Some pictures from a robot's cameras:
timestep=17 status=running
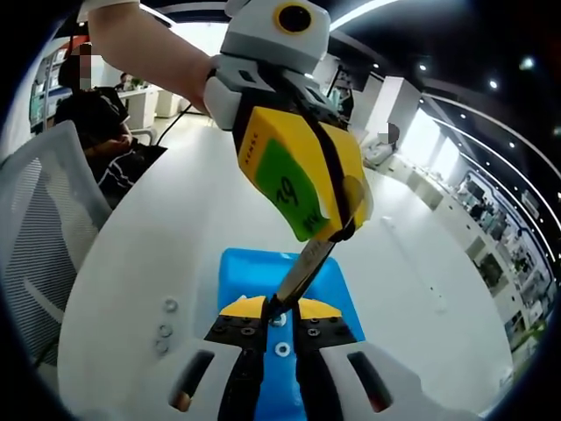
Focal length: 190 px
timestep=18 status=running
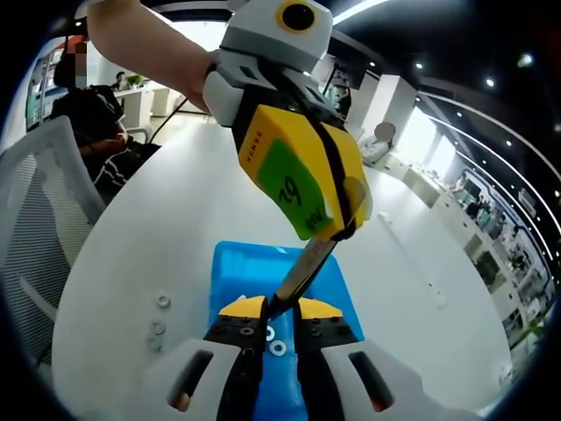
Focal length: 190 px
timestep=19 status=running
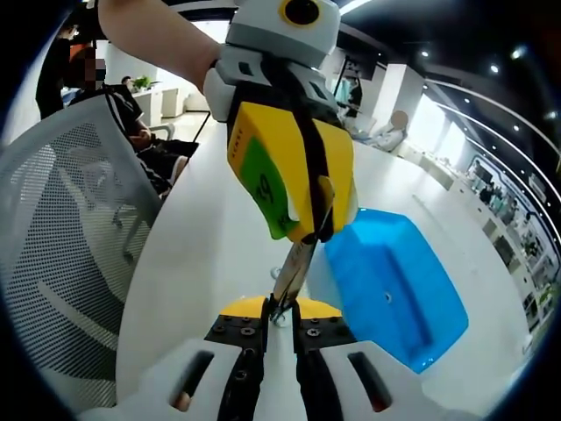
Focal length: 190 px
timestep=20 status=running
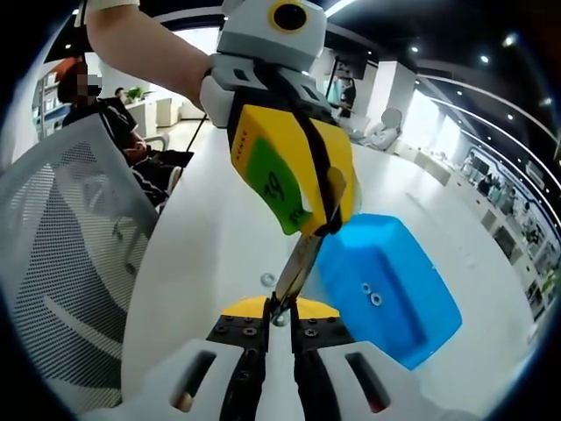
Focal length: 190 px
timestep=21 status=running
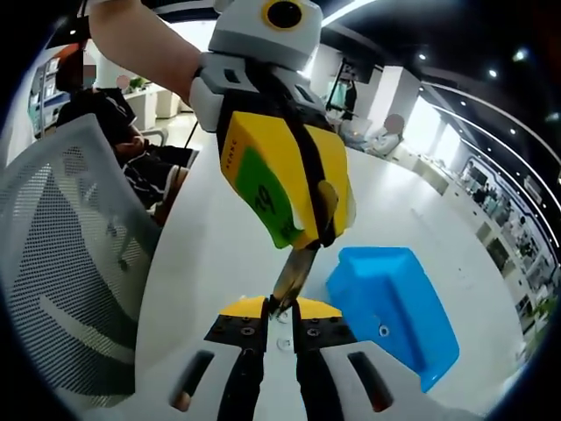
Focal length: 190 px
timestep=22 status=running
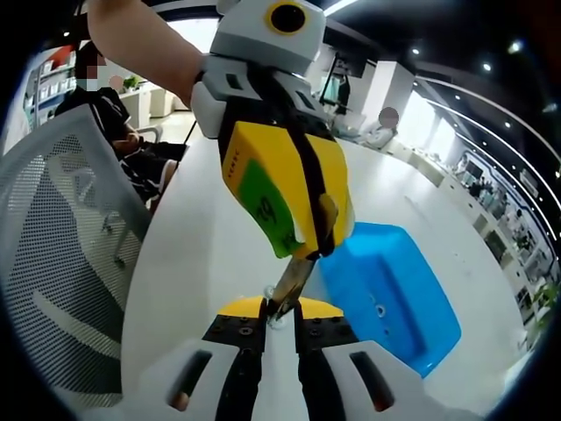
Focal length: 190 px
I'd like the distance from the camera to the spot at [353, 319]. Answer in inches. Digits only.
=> 5.0
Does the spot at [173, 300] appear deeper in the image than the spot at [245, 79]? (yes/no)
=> yes
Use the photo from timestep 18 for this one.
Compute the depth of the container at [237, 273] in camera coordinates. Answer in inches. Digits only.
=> 6.8
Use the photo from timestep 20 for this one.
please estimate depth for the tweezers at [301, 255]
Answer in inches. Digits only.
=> 3.0
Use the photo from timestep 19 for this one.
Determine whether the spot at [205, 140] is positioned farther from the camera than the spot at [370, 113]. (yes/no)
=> no
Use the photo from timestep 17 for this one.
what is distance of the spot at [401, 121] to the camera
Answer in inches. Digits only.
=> 123.4
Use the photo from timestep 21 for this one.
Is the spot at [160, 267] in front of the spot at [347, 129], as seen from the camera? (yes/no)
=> yes
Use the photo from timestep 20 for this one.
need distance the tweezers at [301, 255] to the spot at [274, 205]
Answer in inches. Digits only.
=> 1.1
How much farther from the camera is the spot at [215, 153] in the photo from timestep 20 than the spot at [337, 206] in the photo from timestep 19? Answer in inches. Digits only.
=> 13.2
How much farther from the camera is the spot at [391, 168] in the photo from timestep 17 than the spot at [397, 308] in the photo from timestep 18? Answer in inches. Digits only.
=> 107.5
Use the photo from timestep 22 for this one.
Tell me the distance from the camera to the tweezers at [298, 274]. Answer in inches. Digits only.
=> 3.0
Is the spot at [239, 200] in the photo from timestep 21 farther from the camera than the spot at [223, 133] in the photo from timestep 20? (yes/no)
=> no
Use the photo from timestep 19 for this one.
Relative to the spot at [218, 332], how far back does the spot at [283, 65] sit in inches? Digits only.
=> 0.9
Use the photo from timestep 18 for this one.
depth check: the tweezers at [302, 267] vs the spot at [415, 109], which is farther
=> spot at [415, 109]
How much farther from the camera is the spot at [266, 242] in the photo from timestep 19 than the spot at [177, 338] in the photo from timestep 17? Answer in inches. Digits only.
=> 2.8
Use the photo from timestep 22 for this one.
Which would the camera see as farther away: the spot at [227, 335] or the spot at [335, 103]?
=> spot at [335, 103]
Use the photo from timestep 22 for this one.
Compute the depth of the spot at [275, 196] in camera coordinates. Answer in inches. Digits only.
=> 2.2
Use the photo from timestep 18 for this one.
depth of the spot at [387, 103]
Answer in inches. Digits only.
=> 116.3
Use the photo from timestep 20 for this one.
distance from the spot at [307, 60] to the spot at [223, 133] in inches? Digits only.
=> 19.8
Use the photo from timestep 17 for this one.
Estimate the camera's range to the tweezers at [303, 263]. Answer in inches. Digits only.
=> 3.0
